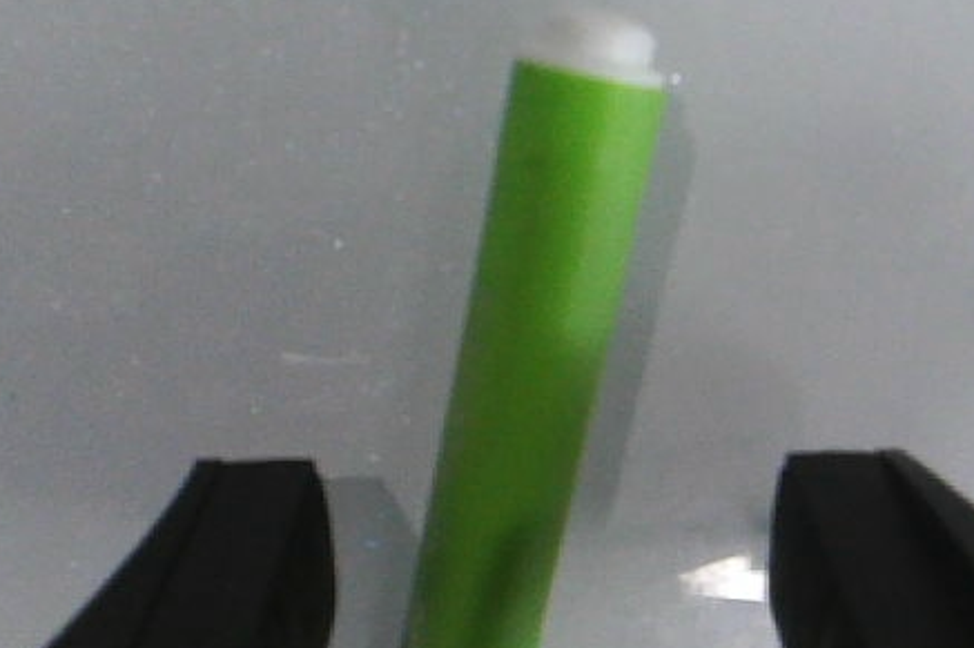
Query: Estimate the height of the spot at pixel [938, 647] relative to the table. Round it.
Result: ~4 cm
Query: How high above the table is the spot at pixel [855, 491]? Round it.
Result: ~2 cm
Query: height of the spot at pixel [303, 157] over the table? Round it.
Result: ~0 cm
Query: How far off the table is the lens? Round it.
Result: ~12 cm
